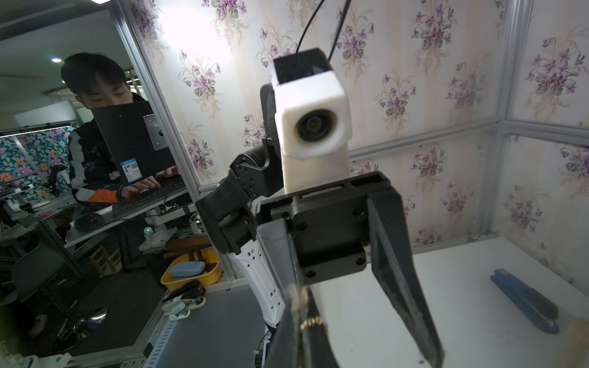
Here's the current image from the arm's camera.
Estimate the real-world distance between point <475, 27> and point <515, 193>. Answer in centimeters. About 49.8 centimeters.
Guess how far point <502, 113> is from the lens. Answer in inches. The depth is 25.3 inches.
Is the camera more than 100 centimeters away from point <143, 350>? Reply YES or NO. NO.
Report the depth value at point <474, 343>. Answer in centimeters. Estimated at 49.4 centimeters.
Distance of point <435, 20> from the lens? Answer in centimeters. It's roughly 57.6 centimeters from the lens.
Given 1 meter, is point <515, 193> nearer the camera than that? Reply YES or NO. YES.
